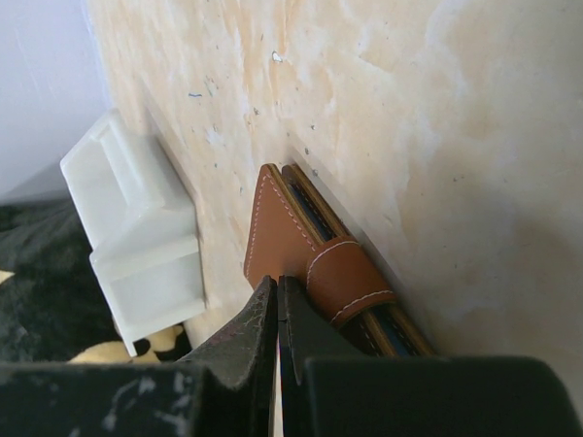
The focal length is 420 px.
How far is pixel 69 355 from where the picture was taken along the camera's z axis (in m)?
0.559

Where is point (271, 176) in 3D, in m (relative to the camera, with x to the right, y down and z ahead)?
(-0.007, -0.014, 0.141)

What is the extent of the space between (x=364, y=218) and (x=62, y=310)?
1.857ft

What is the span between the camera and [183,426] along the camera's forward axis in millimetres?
31

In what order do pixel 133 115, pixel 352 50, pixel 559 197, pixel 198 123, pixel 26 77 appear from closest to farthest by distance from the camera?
pixel 559 197, pixel 352 50, pixel 198 123, pixel 133 115, pixel 26 77

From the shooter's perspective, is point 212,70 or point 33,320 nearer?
point 212,70

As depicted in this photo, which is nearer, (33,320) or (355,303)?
(355,303)

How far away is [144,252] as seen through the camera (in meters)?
0.306

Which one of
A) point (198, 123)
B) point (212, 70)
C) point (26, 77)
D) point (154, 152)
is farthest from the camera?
point (26, 77)

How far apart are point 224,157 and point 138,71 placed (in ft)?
0.601

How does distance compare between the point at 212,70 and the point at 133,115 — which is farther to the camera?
the point at 133,115

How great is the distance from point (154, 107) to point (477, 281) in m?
0.302

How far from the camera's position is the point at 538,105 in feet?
0.220

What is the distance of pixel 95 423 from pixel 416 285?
0.092m

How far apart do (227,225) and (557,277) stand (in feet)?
0.644

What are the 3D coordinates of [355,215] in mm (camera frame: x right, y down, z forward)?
(19, -1, 125)

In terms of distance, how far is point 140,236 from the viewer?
0.293m

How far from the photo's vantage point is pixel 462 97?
0.261 ft

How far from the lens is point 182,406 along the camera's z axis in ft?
0.104

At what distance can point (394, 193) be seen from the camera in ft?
0.347

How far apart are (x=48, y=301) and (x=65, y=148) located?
22.4cm

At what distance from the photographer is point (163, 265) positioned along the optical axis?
0.337 m

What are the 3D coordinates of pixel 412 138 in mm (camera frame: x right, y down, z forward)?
(27, -18, 94)
